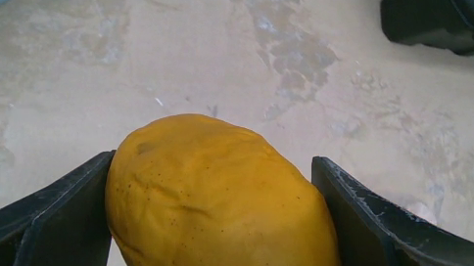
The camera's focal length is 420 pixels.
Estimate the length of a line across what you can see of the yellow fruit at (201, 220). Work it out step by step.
Real size ≈ 5.9 cm
Opposite edges: (108, 220), (331, 220)
Apparent size = 331 - 108 = 223 px
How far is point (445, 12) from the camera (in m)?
0.410
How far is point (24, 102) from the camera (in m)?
0.324
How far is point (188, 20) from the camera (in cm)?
39.6
